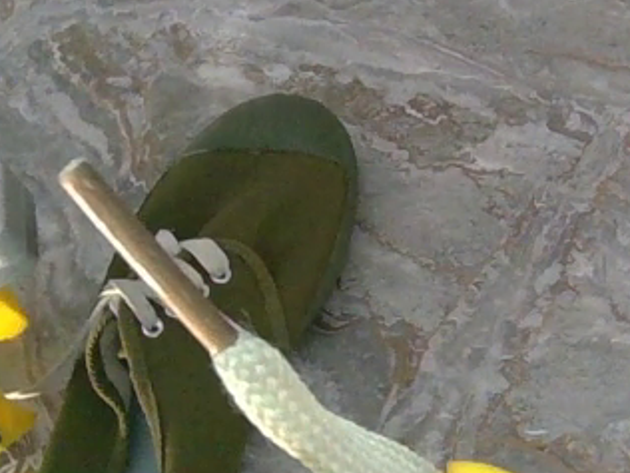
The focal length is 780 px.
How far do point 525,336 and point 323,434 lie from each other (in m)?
0.286

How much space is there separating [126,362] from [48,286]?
0.111 metres

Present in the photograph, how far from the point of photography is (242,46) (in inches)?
18.16

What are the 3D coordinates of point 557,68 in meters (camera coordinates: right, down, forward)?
(0.130, -0.091, 0.404)

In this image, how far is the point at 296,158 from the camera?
36.5 cm

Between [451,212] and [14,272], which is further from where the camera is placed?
[451,212]

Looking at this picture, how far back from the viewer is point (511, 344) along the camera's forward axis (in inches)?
13.37

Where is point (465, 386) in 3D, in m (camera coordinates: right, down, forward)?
(0.066, 0.065, 0.336)

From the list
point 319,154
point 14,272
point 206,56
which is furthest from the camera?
point 206,56

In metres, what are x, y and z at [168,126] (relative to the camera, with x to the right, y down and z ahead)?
(-0.079, -0.061, 0.445)

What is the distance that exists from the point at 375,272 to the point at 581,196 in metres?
0.106

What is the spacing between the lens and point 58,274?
41.4 centimetres

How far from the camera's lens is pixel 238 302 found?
32.4 centimetres

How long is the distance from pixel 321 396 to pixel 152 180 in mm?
155

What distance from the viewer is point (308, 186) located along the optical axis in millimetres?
355

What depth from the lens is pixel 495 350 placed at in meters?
0.340

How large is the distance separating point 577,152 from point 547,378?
4.66 inches

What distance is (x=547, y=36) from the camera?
0.415m

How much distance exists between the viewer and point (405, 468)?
0.246ft

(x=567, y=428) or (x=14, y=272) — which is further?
(x=567, y=428)

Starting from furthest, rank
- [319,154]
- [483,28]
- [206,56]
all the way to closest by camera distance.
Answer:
[206,56] → [483,28] → [319,154]

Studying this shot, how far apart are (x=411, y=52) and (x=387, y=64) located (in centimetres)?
1.5

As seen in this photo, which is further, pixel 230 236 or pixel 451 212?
pixel 451 212
